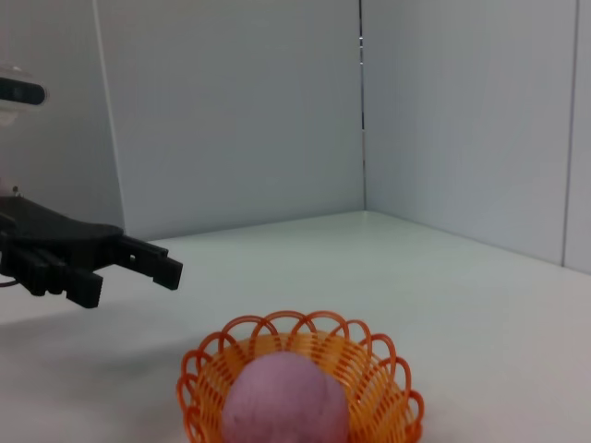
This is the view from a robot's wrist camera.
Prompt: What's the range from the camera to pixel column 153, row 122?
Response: 0.775 meters

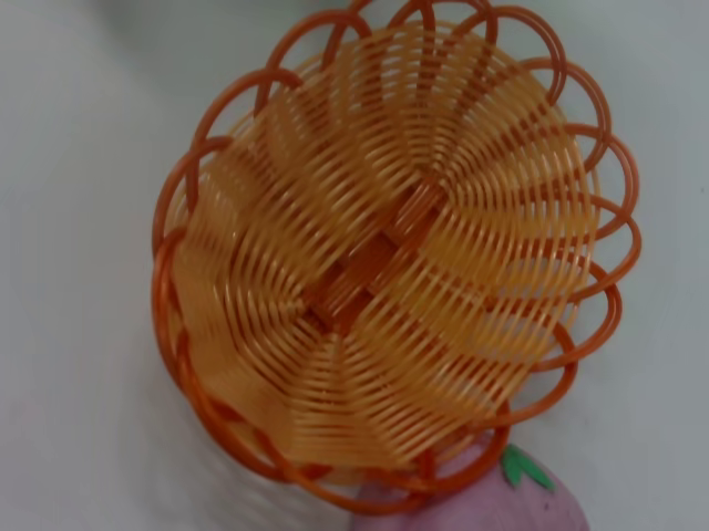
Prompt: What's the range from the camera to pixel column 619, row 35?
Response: 0.326 meters

